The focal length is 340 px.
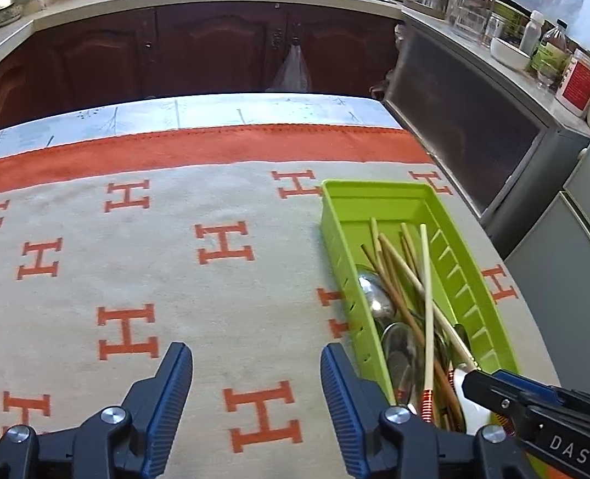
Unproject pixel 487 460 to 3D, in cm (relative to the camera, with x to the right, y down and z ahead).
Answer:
(4.8, 5.0, 5.7)

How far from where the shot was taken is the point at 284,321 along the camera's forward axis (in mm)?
247

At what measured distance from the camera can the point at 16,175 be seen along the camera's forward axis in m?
0.300

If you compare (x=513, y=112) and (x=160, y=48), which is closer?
(x=513, y=112)

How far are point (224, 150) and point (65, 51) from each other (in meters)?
0.735

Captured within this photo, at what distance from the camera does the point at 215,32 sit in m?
0.782

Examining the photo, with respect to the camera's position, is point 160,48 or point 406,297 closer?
point 406,297

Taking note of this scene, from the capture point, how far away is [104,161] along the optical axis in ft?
1.085

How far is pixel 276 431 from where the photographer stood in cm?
19.3

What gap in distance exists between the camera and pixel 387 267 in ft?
0.924

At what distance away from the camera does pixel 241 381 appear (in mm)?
211

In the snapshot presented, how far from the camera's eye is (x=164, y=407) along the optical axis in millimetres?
81

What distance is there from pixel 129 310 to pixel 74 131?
301 millimetres

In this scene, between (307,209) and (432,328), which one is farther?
(307,209)

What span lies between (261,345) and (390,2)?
1142 millimetres

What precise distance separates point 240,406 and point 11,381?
0.581 ft

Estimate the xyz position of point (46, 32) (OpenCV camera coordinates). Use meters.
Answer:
(-0.633, -0.573, 0.589)

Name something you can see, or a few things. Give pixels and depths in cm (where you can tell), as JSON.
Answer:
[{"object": "lime-green utensil tray", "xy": [341, 221]}, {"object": "grey cloth", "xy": [91, 265], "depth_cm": 24.6}]
